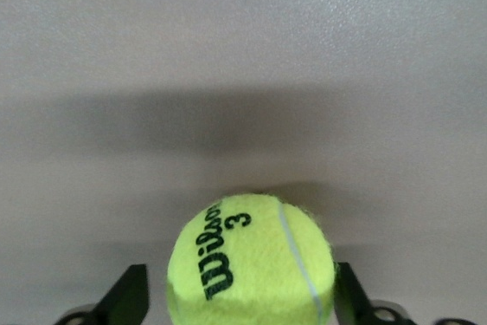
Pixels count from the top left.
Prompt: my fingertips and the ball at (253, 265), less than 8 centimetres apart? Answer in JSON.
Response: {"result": true}

